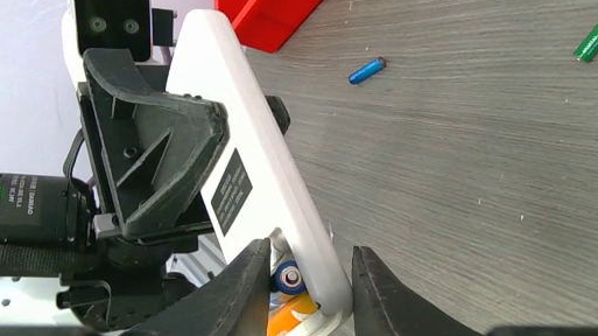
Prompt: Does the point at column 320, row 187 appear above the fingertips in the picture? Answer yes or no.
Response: yes

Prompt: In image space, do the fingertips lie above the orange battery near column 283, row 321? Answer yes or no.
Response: yes

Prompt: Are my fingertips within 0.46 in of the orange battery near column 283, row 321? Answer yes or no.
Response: no

